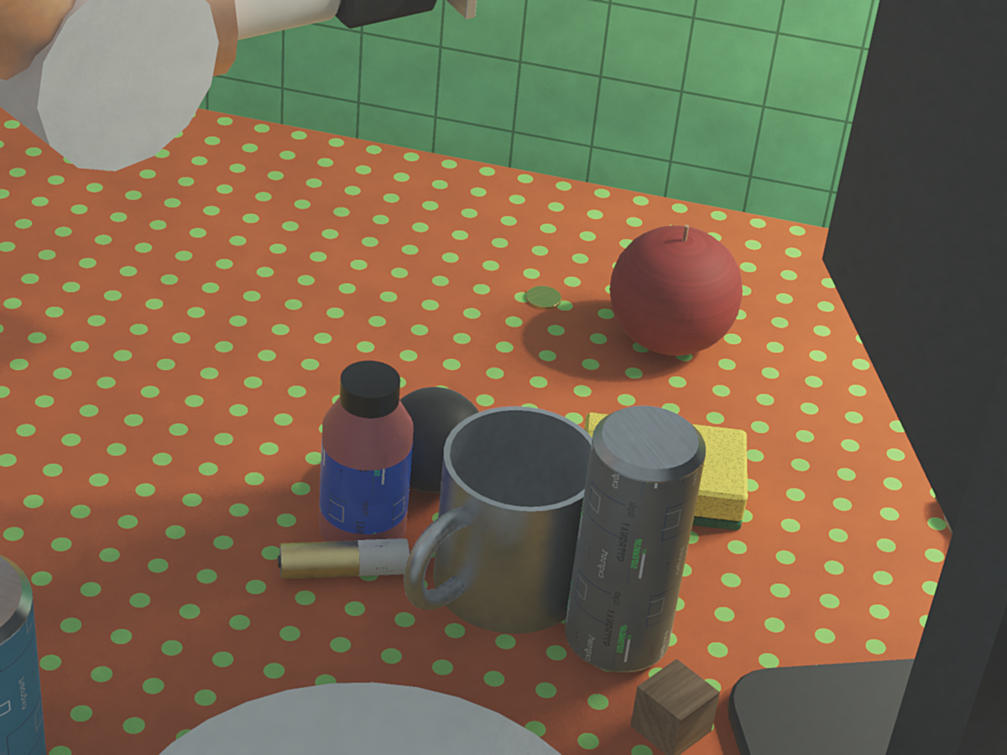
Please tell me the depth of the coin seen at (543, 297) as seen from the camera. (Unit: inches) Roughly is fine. 49
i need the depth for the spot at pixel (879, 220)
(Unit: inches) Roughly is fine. 39
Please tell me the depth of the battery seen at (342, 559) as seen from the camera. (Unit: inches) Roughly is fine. 40
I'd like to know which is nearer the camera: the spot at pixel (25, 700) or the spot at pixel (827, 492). spot at pixel (25, 700)
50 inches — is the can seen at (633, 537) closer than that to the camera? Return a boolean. true
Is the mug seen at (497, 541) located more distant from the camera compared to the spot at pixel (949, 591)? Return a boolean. true
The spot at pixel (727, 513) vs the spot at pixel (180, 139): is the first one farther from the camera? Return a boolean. false
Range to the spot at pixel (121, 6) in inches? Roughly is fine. 35
